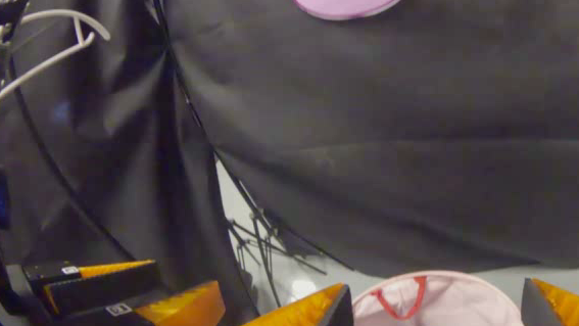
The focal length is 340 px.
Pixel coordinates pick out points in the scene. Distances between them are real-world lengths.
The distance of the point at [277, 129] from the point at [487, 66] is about 49 cm.
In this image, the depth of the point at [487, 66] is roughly 47 cm.
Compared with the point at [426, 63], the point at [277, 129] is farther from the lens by 25 cm.
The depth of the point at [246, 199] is 108 cm.
